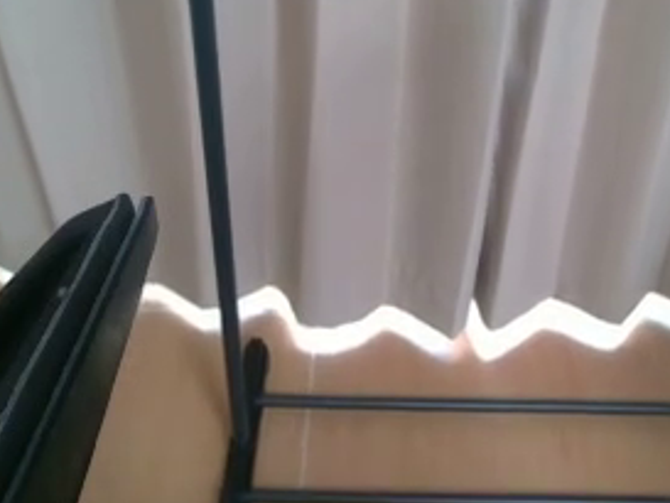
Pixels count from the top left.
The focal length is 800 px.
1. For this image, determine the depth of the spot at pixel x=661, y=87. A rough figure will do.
1.02 meters
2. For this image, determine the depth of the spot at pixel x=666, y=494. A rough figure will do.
1.08 meters
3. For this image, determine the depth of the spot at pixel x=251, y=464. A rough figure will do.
1.11 meters
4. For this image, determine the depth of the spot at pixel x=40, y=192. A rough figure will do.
1.22 meters
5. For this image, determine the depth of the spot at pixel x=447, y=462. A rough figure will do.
1.12 meters
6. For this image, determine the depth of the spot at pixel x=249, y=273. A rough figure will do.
1.28 meters
